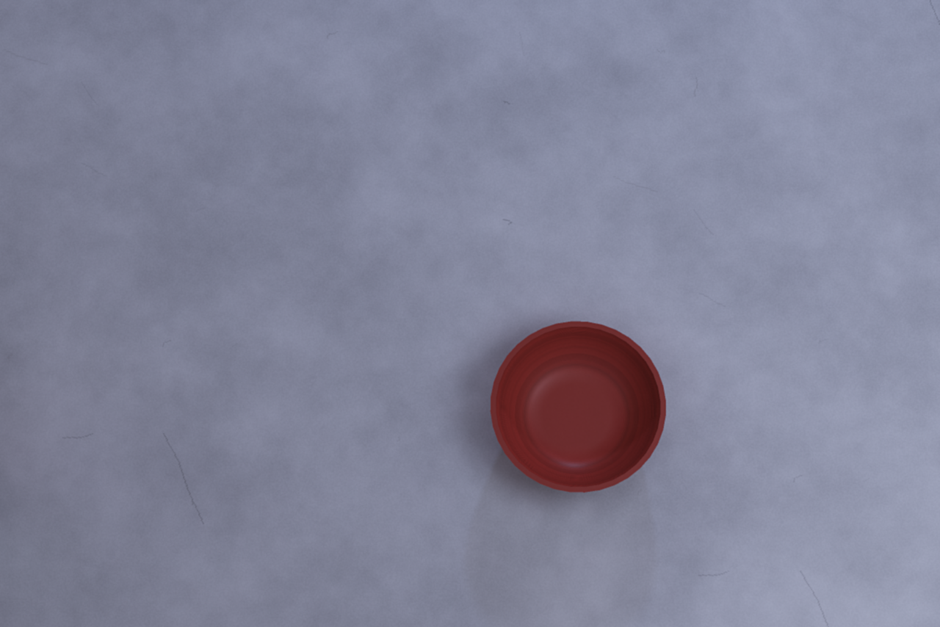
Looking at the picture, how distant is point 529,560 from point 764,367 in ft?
0.55

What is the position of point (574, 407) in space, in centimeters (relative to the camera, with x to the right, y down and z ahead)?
(5.7, 5.1, 142.3)

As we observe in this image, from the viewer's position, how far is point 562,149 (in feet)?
4.81

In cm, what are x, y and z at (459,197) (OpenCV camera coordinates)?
(-0.6, -6.5, 145.9)

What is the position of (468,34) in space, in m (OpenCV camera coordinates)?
(-0.001, -0.159, 1.484)

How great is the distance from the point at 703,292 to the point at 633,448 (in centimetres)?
10.1

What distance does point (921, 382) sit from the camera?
1431mm

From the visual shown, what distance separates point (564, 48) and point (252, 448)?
288 millimetres

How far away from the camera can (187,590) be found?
4.597ft

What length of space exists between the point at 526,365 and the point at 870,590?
221 millimetres

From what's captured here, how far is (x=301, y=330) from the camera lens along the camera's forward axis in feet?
4.72

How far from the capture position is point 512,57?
1480 millimetres

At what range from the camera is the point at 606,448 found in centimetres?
141.7

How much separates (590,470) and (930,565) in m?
0.19

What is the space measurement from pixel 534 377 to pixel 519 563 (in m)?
0.10

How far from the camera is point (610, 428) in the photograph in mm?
1420

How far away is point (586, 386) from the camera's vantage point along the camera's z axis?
142.6 cm

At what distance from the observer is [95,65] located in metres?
1.48
